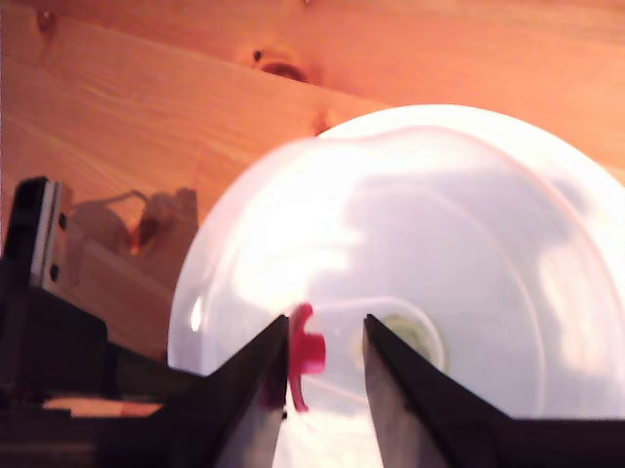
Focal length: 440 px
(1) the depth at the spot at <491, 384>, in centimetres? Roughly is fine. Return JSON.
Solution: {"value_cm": 18}
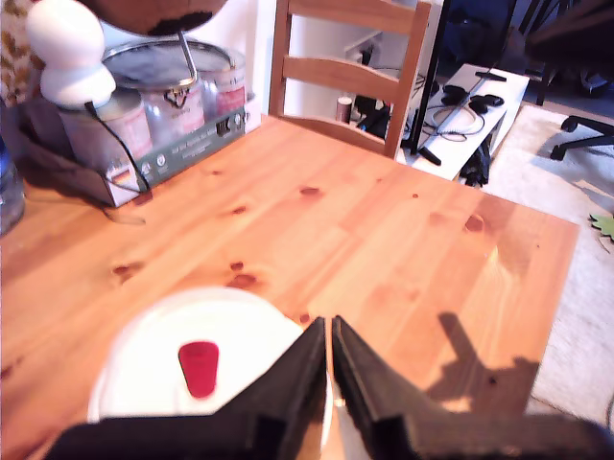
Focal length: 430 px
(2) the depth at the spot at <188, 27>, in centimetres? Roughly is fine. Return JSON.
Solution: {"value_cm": 56}
